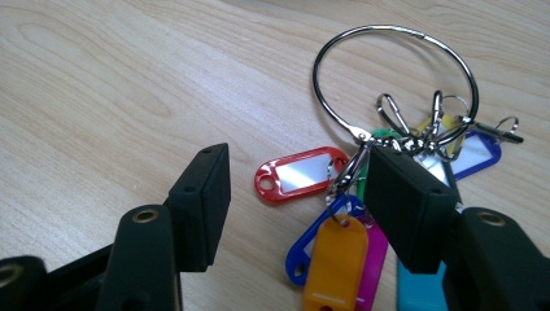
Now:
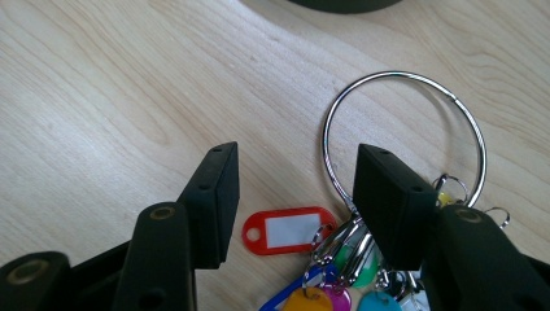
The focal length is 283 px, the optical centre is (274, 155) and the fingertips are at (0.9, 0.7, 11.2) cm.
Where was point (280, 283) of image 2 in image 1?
[299, 228]
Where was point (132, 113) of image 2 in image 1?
[136, 95]
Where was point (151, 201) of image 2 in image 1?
[160, 168]
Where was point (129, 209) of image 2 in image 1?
[138, 179]
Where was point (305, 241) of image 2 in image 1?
[319, 181]
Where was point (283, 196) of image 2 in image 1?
[288, 145]
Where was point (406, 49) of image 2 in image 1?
[368, 12]
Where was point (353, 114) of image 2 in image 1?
[337, 67]
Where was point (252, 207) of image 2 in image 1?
[259, 160]
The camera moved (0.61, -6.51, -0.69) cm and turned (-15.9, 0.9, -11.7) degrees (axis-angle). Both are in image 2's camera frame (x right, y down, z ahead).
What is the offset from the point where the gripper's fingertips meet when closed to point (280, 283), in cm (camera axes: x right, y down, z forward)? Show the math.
In image 1: (299, 228)
Lens distortion: small
Corrected for the turn = (299, 228) rotated by (15.9, -0.9, 11.7) degrees = (287, 151)
Shift in y = 151 - 283 = -132 px
Pixels from centre = 151 - 155 = -4 px
Depth = (focal length × move down - pixels from centre × move ahead) / shift = (283 × (-6.51) - (-4) × (-0.69)) / (-132) = (-1842.33 - 2.76) / (-132) = -1845.09 / (-132) = 14.0 cm
Right of the camera = (x - centre x) × depth / focal length = (280 - 274) × 14.0 / 283 = 0.3 cm
Down from the camera = (y - centre y) × depth / focal length = (283 - 155) × 14.0 / 283 = 6.3 cm
From the fingertips = (right, down, depth) - fingertips = (0.3, 6.3, 14.0) - (0.9, 0.7, 11.2) = (-0.6, 5.6, 2.8) cm
Between the fingers? no
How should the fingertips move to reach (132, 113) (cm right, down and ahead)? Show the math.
In image 1: (136, 95)
Lens distortion: small
Corrected for the turn = (136, 95) rotated by (15.9, -0.9, 11.7) degrees = (139, -28)
Shift in y = -28 - 113 = -141 px
Pixels from centre = -28 - 155 = -183 px
Depth = (focal length × move down - pixels from centre × move ahead) / shift = (283 × (-6.51) - (-183) × (-0.69)) / (-141) = (-1842.33 - 126.27) / (-141) = -1968.6 / (-141) = 14.0 cm
Right of the camera = (x - centre x) × depth / focal length = (132 - 274) × 14.0 / 283 = -7.0 cm
Down from the camera = (y - centre y) × depth / focal length = (113 - 155) × 14.0 / 283 = -2.1 cm
From the fingertips = (right, down, depth) - fingertips = (-7.0, -2.1, 14.0) - (0.9, 0.7, 11.2) = (-7.9, -2.8, 2.8) cm
Between the fingers? no
